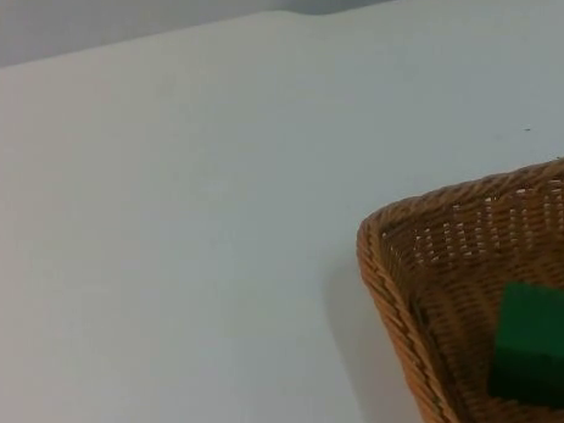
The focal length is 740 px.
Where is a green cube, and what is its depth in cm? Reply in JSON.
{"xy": [540, 357], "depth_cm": 39.9}
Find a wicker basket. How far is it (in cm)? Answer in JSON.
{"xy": [562, 223], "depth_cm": 50.6}
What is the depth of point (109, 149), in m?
0.608
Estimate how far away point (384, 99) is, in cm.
64.5
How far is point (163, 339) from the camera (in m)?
0.483
